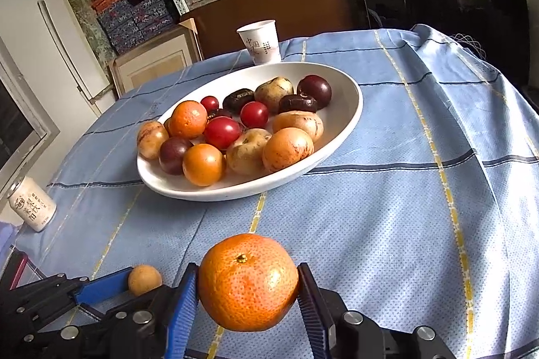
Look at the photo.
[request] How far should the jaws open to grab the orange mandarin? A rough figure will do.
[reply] Approximately 44 millimeters.
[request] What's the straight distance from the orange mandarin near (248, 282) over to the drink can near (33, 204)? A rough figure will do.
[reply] Approximately 405 millimeters.
